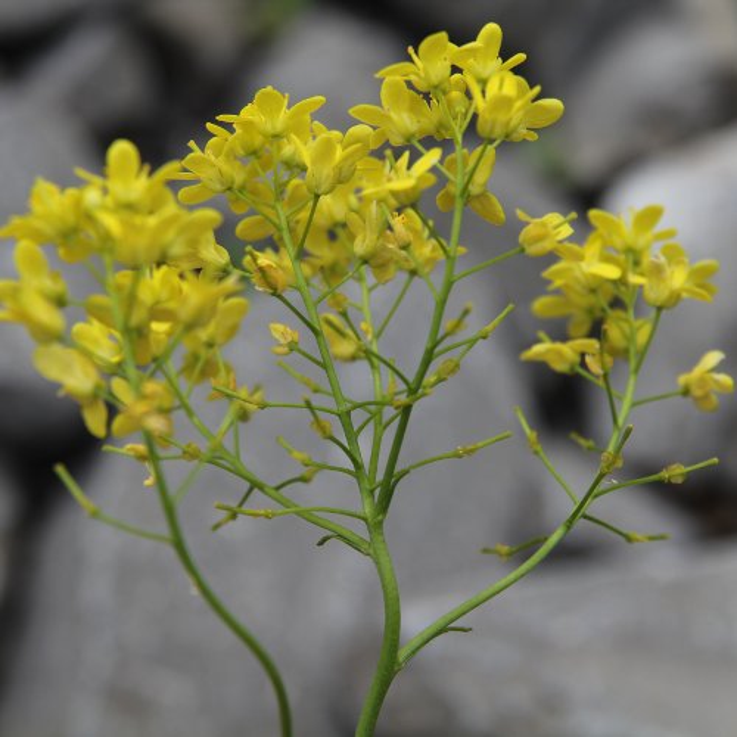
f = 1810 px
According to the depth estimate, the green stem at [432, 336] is 195 millimetres from the camera.
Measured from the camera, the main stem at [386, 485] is 198 millimetres away.
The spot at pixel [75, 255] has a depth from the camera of 181 millimetres.
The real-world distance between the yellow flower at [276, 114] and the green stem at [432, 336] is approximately 31 millimetres.
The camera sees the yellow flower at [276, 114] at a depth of 202 millimetres.
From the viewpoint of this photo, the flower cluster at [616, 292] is 224 millimetres away.
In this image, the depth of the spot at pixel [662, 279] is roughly 218 millimetres.
